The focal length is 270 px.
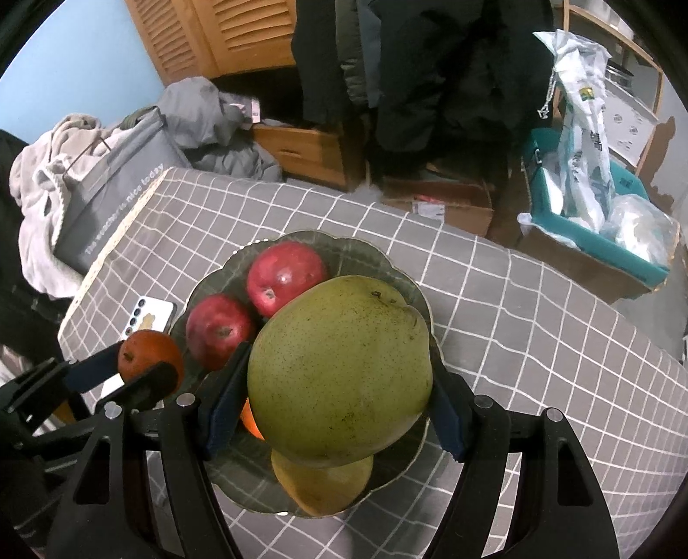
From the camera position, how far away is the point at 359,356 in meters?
0.07

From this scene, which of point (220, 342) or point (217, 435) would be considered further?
point (220, 342)

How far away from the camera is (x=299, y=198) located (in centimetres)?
31.4

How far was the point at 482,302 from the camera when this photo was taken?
0.22m

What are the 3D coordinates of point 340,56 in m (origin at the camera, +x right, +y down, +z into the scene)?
(-0.001, -0.399, 0.356)

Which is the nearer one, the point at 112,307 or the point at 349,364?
the point at 349,364

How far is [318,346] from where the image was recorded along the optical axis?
7.5 cm

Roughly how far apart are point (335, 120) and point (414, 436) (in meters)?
0.54

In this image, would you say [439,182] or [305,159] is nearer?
[439,182]

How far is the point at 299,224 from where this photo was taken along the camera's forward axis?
0.30m

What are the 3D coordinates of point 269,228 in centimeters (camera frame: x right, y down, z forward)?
(-9.0, -6.2, 31.0)

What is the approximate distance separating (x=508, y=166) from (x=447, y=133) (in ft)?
0.54

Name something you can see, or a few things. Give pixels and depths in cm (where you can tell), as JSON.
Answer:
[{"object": "dark green scalloped plate", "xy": [371, 254], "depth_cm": 23.2}, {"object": "teal box", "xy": [605, 241]}, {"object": "large green mango", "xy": [341, 372], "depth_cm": 7.2}]

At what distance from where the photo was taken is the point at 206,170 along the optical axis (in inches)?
26.19

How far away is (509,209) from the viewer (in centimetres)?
44.9

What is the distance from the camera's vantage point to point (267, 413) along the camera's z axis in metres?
0.08

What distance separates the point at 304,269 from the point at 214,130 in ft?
2.04

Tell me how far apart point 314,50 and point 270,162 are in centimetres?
47.8
